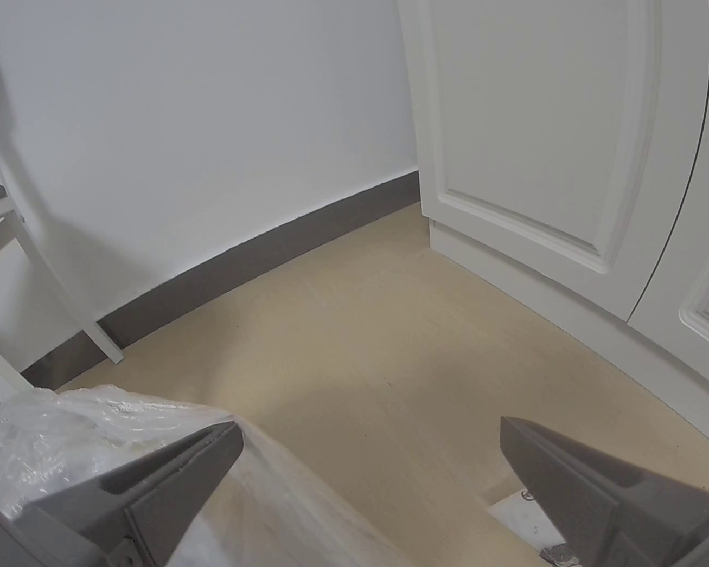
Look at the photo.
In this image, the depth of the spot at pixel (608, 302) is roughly 11in.
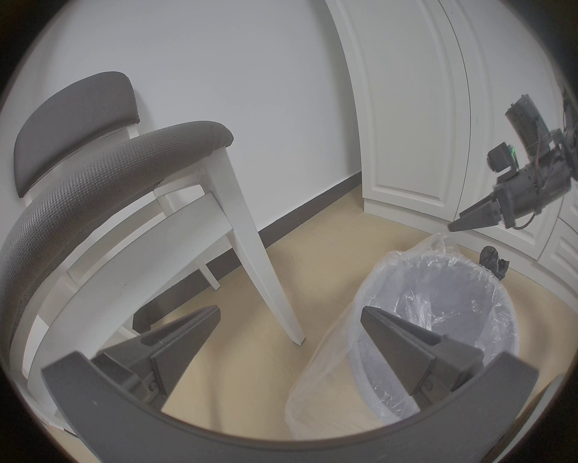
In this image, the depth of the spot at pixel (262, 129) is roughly 20in.
